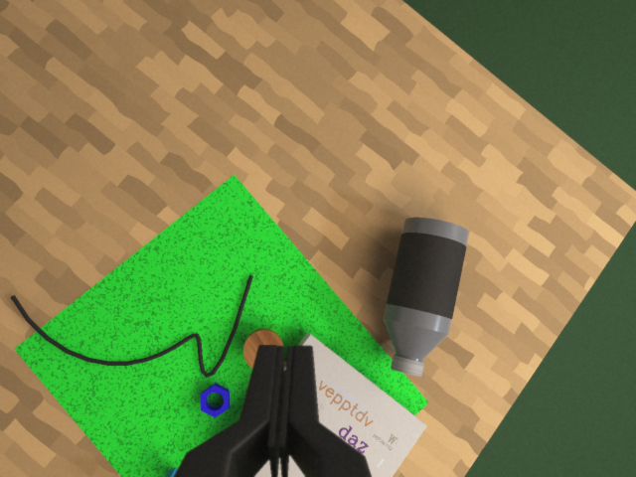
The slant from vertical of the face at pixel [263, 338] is 90°.
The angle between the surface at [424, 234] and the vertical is 55°.
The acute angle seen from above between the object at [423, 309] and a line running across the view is 76°.
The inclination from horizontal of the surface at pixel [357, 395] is 0°.
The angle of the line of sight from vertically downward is 9°.
